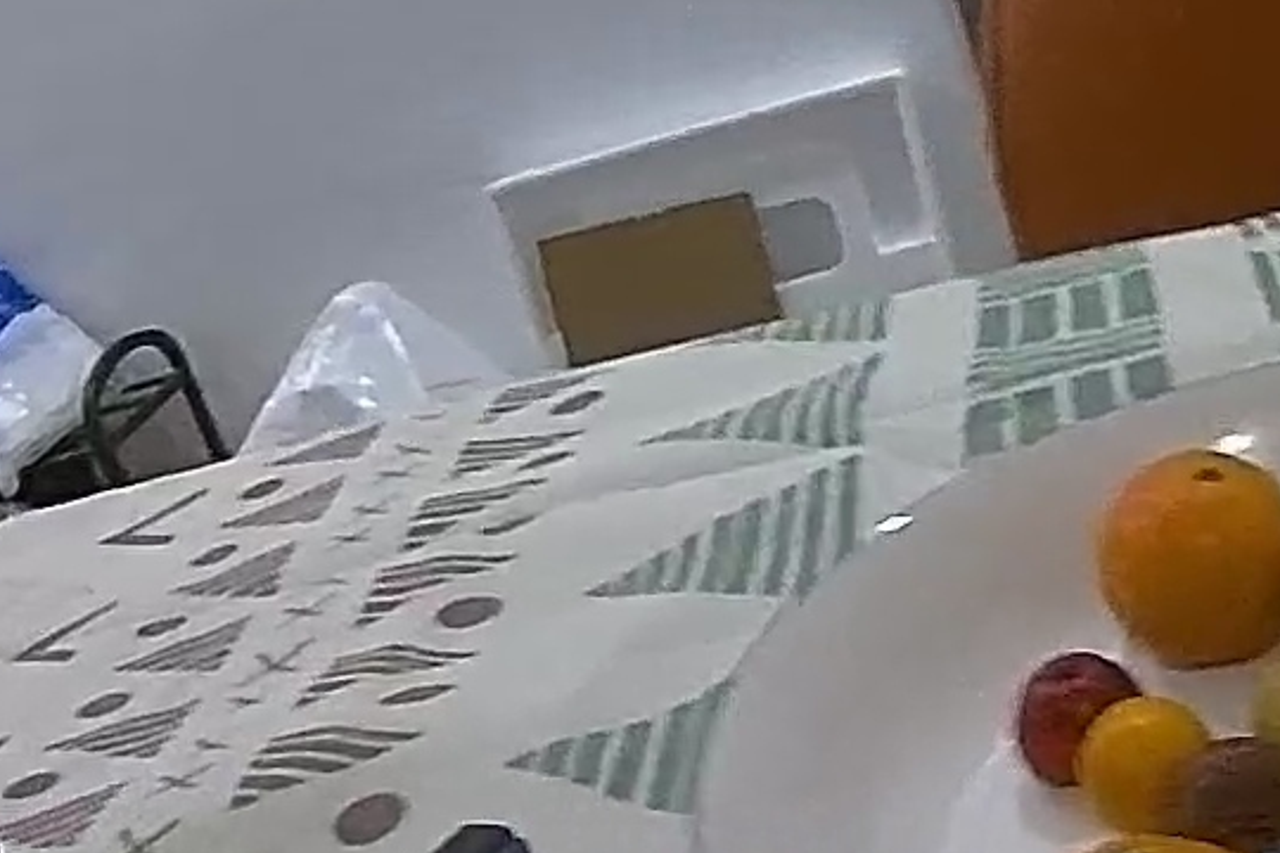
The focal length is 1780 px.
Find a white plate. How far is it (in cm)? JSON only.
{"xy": [882, 839], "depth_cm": 30.7}
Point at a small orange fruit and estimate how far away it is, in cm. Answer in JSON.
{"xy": [1198, 539], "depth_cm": 33.0}
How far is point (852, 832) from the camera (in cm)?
30.3
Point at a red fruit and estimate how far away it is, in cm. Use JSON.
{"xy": [1067, 690], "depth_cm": 31.4}
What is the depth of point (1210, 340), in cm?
47.4
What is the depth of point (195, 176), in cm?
192.7
